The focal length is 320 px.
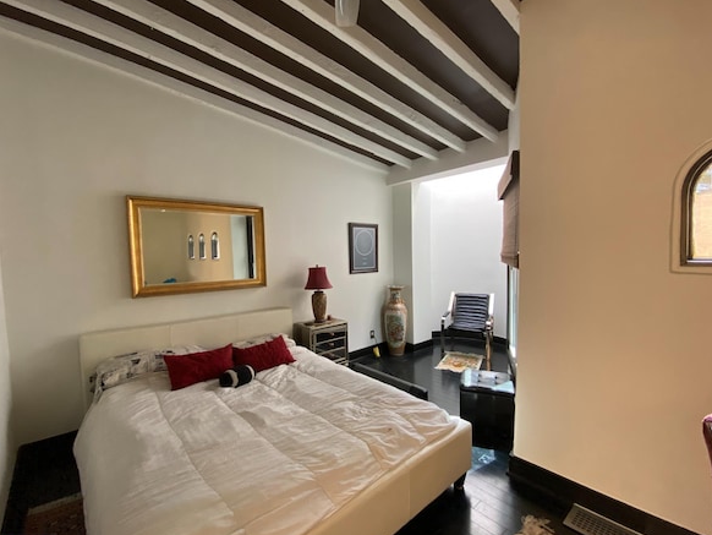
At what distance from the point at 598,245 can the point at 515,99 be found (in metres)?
1.68

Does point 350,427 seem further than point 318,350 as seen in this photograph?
No

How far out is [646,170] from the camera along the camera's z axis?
5.28 feet

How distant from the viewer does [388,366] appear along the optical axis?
425 cm

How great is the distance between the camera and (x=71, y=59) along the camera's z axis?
2.45 m

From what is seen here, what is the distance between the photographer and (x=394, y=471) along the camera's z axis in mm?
1525

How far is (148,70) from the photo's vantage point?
2.70 m

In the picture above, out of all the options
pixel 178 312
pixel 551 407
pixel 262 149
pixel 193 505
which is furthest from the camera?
pixel 262 149

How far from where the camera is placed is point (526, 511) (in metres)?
1.84

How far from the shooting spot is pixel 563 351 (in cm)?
191

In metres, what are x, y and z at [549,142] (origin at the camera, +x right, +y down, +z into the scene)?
(1.15, -0.74, 1.94)

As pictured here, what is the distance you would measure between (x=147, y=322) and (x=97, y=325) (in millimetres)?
344

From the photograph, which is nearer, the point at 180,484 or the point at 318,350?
the point at 180,484

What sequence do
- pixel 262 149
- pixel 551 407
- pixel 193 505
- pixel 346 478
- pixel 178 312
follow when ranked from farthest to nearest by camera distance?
pixel 262 149
pixel 178 312
pixel 551 407
pixel 346 478
pixel 193 505

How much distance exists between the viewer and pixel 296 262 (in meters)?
3.78

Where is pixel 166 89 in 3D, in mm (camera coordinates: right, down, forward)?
(-1687, -1574, 2854)

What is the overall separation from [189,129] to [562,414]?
145 inches

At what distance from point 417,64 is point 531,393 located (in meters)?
2.53

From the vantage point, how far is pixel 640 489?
1645mm

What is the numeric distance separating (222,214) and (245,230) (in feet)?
0.93

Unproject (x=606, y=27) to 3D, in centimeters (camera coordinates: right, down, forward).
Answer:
(130, -125, 172)

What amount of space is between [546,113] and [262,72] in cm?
208

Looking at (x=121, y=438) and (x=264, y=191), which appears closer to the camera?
(x=121, y=438)
